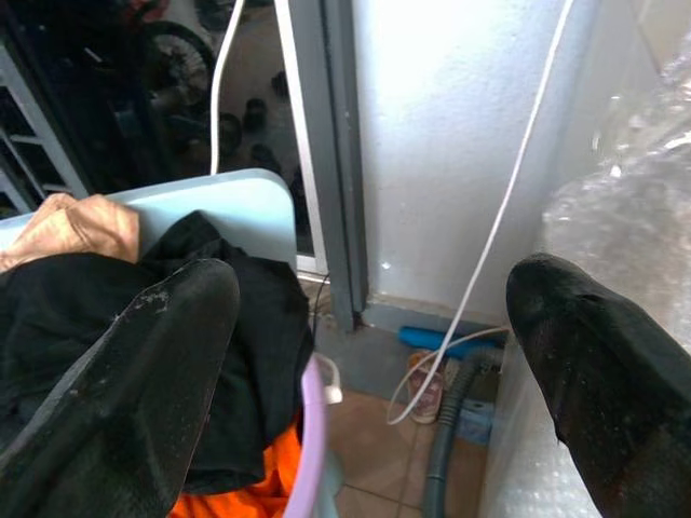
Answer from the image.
The camera is separated from pixel (333, 137) by 76.9 cm.
The camera is separated from pixel (672, 353) by 6.3 cm.
The camera is separated from pixel (388, 38) by 68.7 cm.
The camera is separated from pixel (457, 500) by 81.9 cm.
The camera is separated from pixel (652, 231) by 15.5 cm.
The camera is separated from pixel (103, 28) by 90.8 cm.
In camera coordinates, pixel (666, 316) has a depth of 16.8 cm.
Going straight from pixel (103, 28) to pixel (388, 38) covers 63.7 cm.
